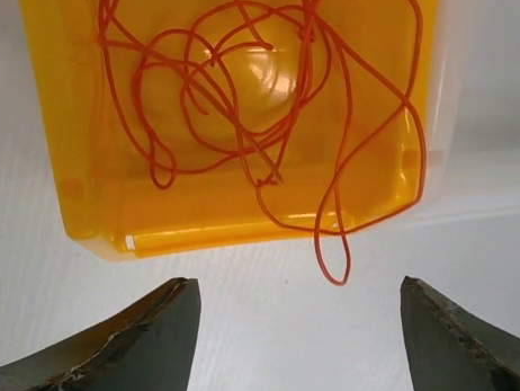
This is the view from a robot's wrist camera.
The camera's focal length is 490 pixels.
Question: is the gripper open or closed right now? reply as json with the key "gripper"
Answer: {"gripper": "open"}

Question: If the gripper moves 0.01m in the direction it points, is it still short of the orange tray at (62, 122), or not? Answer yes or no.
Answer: Yes.

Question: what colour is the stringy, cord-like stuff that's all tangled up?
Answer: it's red.

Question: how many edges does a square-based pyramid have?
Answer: eight edges

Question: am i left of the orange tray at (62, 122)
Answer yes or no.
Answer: No.

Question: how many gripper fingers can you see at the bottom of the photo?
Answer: two fingers

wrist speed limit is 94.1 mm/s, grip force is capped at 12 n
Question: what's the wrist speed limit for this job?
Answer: the wrist speed limit is 94.1 mm/s.

